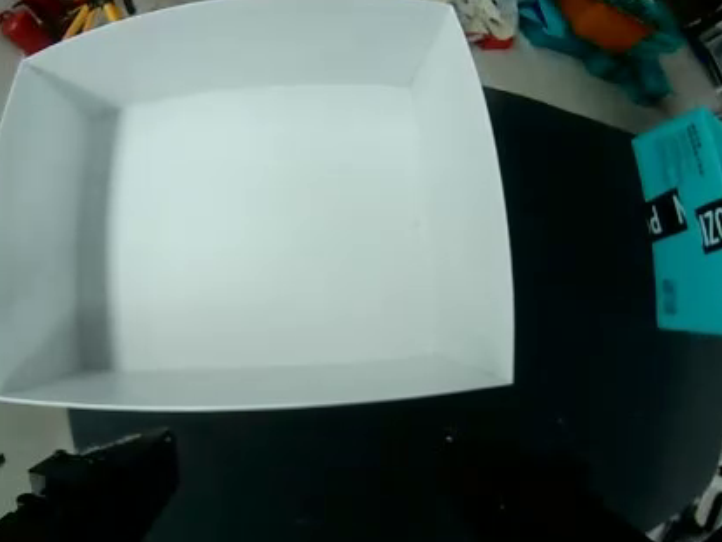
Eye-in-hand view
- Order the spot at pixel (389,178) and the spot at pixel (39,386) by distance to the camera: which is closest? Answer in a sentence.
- It looks like the spot at pixel (39,386) is nearer.
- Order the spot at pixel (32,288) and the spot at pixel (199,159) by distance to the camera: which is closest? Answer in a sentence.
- It looks like the spot at pixel (32,288) is nearer.
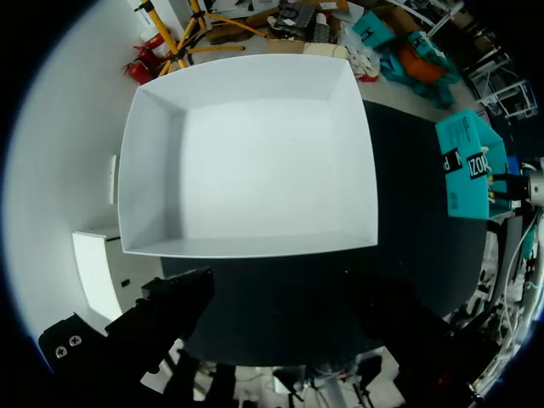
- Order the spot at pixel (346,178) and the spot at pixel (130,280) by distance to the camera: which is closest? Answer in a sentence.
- It looks like the spot at pixel (346,178) is nearer.
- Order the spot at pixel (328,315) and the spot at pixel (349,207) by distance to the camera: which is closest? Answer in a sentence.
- It looks like the spot at pixel (349,207) is nearer.
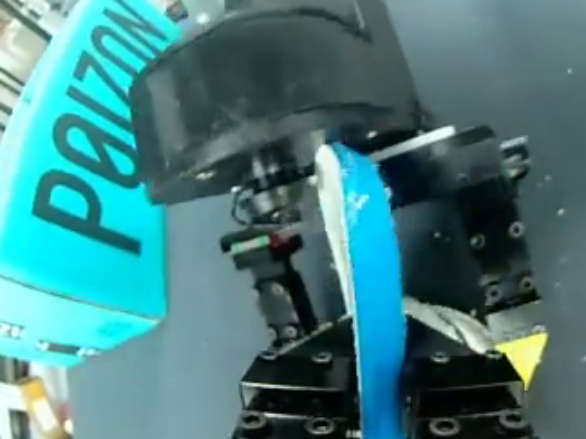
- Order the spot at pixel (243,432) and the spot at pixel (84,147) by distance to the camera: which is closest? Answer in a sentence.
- It looks like the spot at pixel (243,432) is nearer.
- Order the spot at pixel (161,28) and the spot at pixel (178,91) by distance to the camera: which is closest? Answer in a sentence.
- It looks like the spot at pixel (178,91) is nearer.
